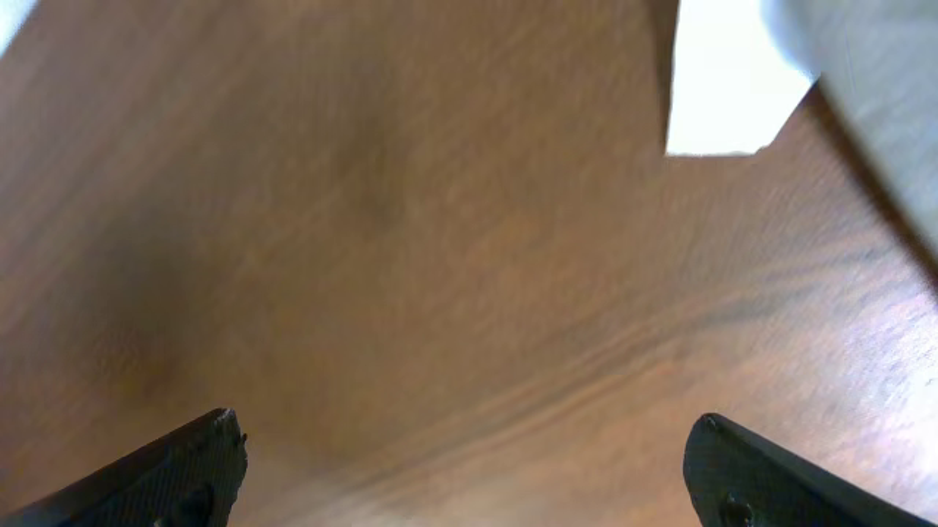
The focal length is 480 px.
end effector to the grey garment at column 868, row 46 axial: 127 millimetres.
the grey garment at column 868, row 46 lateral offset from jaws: 153 millimetres to the right.
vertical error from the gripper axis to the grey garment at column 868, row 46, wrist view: 71 millimetres up.
